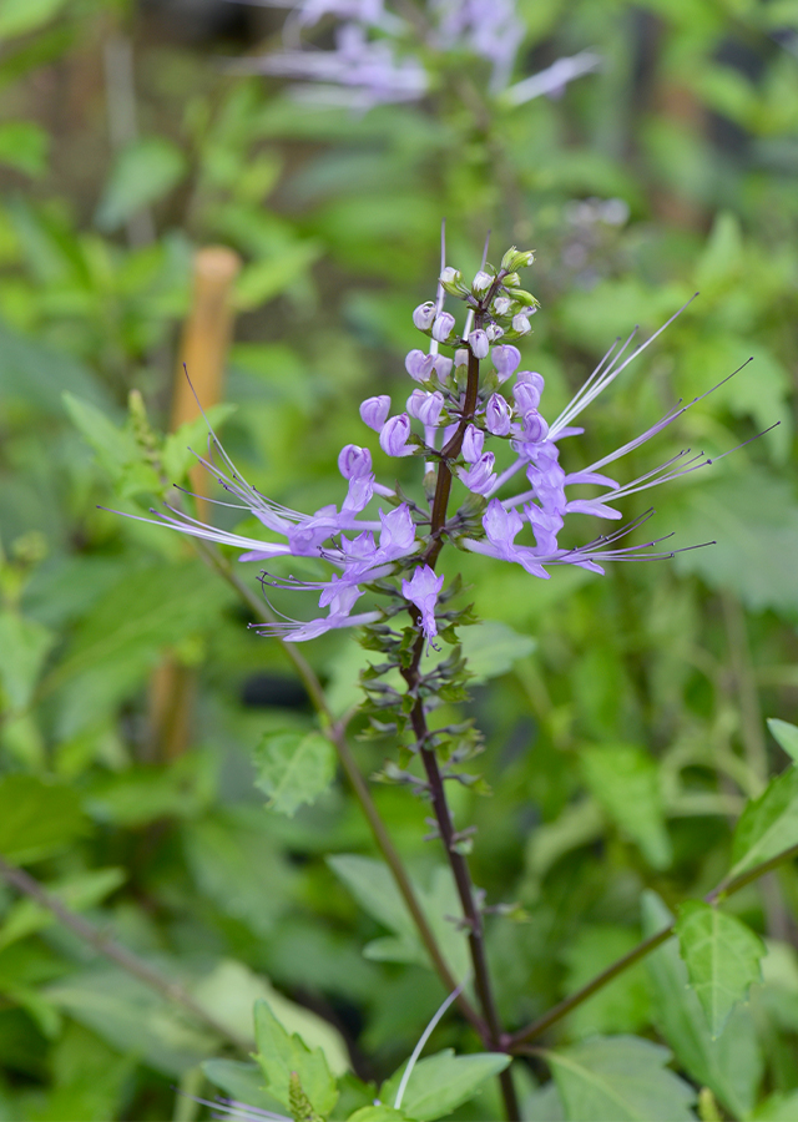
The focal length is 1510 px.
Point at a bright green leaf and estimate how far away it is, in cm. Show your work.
Location: (717, 959)
Opposite edges: (705, 904), (722, 1030)
Apparent span = sqrt((722 - 705)^2 + (1030 - 904)^2) = 127 px
Real span: about 2.3 cm
Distance from the camera = focal length * real span / apparent span = 1510 * 2.3 / 127 = 27.3 cm
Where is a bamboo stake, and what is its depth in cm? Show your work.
Location: (183, 410)
Opposite edges: (165, 758), (213, 246)
Apparent span = sqrt((213 - 165)^2 + (758 - 246)^2) = 514 px
Real span: about 15.4 cm
Distance from the camera = focal length * real span / apparent span = 1510 * 15.4 / 514 = 45.2 cm
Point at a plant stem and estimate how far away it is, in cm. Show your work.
Location: (357, 784)
Opposite edges: (200, 541), (484, 1035)
Apparent span = sqrt((484 - 200)^2 + (1035 - 541)^2) = 570 px
Real span: about 11.4 cm
Distance from the camera = focal length * real span / apparent span = 1510 * 11.4 / 570 = 30.2 cm
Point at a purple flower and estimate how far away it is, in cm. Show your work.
Location: (424, 596)
Opposite edges: (419, 565), (430, 641)
Apparent span = sqrt((430 - 419)^2 + (641 - 565)^2) = 77 px
Real span: about 1.3 cm
Distance from the camera = focal length * real span / apparent span = 1510 * 1.3 / 77 = 25.5 cm
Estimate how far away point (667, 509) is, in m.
0.459
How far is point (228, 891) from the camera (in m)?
0.437
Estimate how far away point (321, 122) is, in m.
0.620
